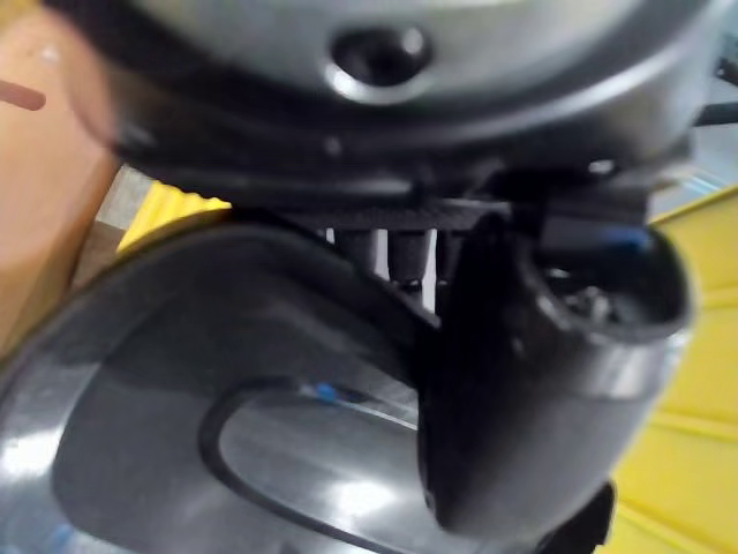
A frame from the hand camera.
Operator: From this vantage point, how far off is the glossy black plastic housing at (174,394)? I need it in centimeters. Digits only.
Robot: 8.7
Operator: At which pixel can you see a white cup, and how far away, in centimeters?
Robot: Can't see any white cup
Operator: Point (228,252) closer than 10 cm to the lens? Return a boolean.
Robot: True
